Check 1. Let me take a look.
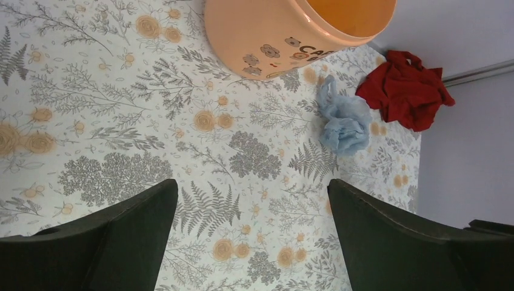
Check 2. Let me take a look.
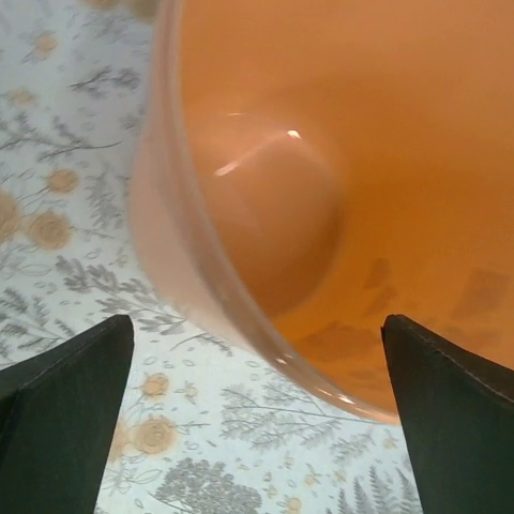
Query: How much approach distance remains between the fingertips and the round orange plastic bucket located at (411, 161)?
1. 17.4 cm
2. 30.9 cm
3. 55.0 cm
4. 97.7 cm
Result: 1
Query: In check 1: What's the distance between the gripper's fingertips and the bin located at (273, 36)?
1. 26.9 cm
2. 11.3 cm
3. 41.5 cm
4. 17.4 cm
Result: 1
